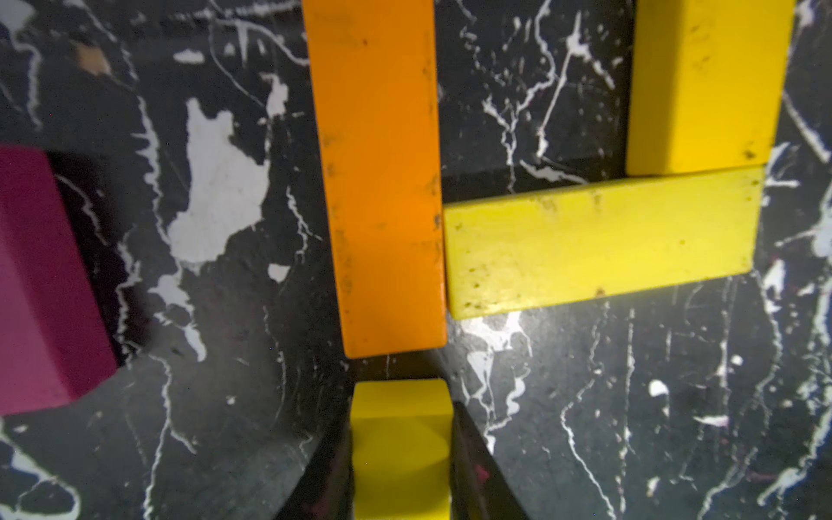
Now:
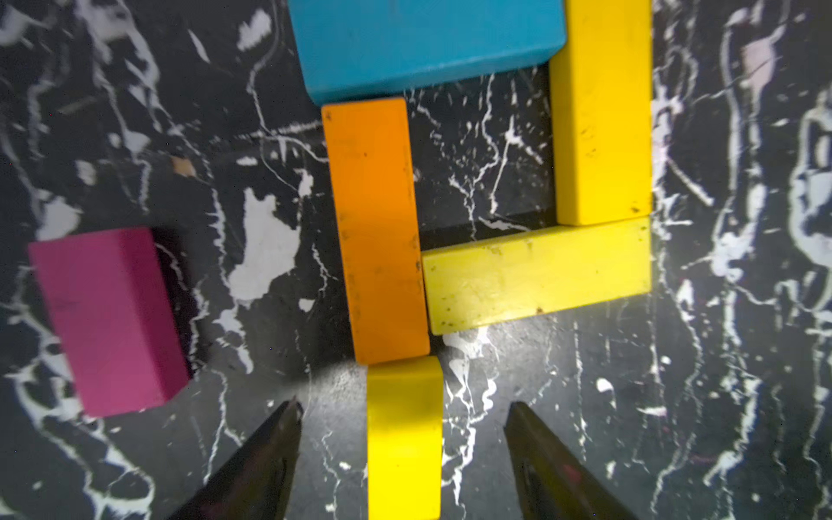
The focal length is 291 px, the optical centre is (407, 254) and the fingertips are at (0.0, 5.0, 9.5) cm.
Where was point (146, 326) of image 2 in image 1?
[36, 298]
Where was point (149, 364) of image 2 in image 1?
[44, 351]
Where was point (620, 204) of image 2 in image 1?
[730, 145]
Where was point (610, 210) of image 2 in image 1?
[714, 153]
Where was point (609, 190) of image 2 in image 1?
[717, 123]
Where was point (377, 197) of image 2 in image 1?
[382, 113]
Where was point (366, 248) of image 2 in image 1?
[363, 193]
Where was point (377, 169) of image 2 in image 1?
[383, 68]
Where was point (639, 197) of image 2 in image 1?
[758, 136]
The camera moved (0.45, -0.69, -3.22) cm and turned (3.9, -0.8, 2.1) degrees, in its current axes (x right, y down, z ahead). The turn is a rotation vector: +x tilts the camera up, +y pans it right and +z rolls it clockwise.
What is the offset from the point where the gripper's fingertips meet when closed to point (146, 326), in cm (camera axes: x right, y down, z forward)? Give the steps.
Match in image 1: (36, 298)
Lens distortion: small
Corrected for the turn = (36, 298) rotated by (-3.9, 0.8, -2.1) degrees = (44, 331)
Shift in x = 44 - 146 = -102 px
Pixels from centre = 44 - 407 = -363 px
Depth = (focal length * move right - pixels from centre * move ahead) / shift = (291 * 0.45 - (-363) * (-3.22)) / (-102) = (130.95 - 1168.86) / (-102) = -1037.91 / (-102) = 10.2 cm
Right of the camera = (x - centre x) * depth / focal length = (146 - 407) * 10.2 / 291 = -9.1 cm
Down from the camera = (y - centre y) * depth / focal length = (326 - 254) * 10.2 / 291 = 2.5 cm
Offset = (right, down, depth) - fingertips = (-9.1, 2.5, 10.2) - (0.0, 5.0, 9.5) = (-9.1, -2.5, 0.7) cm
Is that point where the fingertips would close? no
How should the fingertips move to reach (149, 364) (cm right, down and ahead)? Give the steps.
Match in image 1: (44, 351)
Lens distortion: small
Corrected for the turn = (44, 351) rotated by (-3.9, 0.8, -2.1) degrees = (49, 385)
Shift in x = 49 - 149 = -100 px
Pixels from centre = 49 - 407 = -358 px
Depth = (focal length * move right - pixels from centre * move ahead) / shift = (291 * 0.45 - (-358) * (-3.22)) / (-100) = (130.95 - 1152.76) / (-100) = -1021.81 / (-100) = 10.2 cm
Right of the camera ~ -9.0 cm
Down from the camera ~ 3.6 cm
Offset = (right, down, depth) - fingertips = (-9.0, 3.6, 10.2) - (0.0, 5.0, 9.5) = (-9.0, -1.4, 0.7) cm
Is that point where the fingertips would close? no
